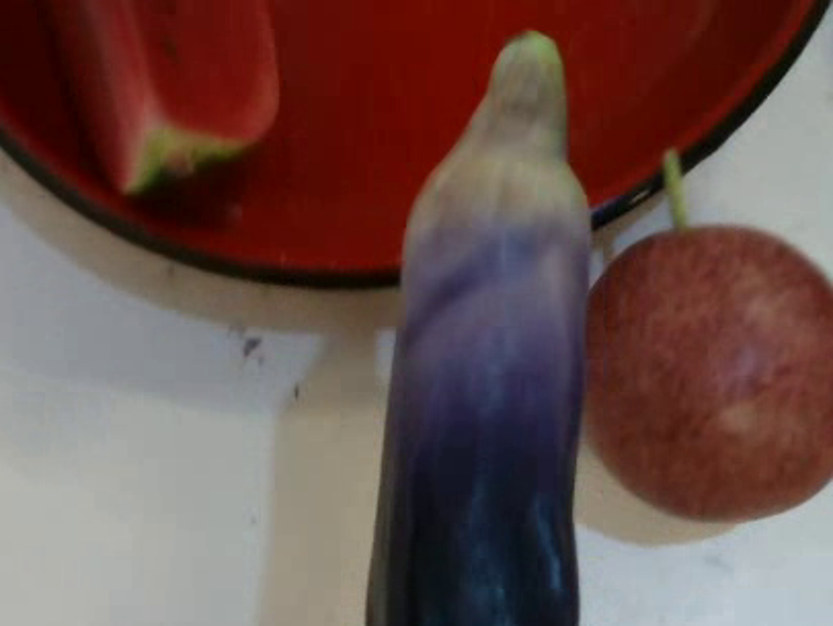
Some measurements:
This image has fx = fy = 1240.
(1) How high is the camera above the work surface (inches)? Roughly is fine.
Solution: It's 12 inches up.
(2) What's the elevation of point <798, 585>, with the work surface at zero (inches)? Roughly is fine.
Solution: It's 0 inches up.
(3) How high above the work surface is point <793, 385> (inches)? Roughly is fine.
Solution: It's 2 inches up.
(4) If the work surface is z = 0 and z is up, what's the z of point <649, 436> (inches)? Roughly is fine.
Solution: Its height is 2 inches.
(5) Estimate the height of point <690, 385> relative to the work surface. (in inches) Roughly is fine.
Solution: Its height is 2 inches.
